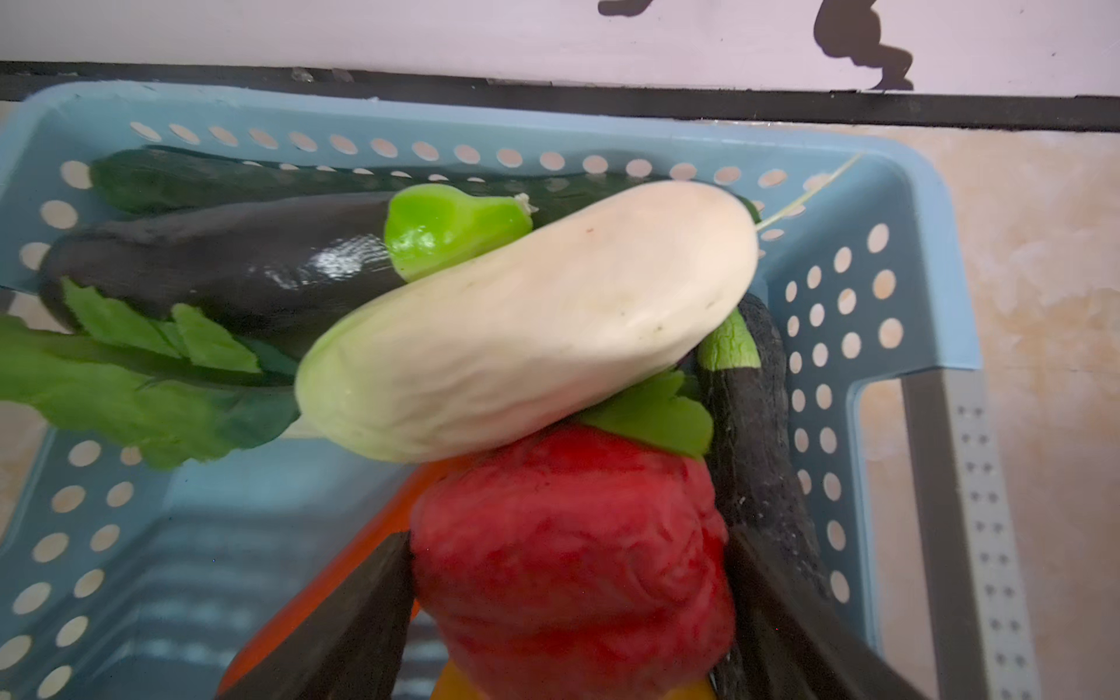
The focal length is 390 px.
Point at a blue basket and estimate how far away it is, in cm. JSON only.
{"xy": [879, 181], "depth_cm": 12.0}
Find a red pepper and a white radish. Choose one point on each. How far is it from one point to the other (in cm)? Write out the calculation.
Red pepper: at (564, 606), depth ≈ 7.6 cm
White radish: at (527, 321), depth ≈ 8.7 cm
Gap in the image plane ≈ 5.3 cm
Depth gap = 8.7 - 7.6 = 1.1 cm
Total distance = √(gap in the image plane² + depth gap²) = √(5.3² + 1.1²) = 5.4 cm
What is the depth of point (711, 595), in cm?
7.9
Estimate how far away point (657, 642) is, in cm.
7.5
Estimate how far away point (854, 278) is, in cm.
13.3
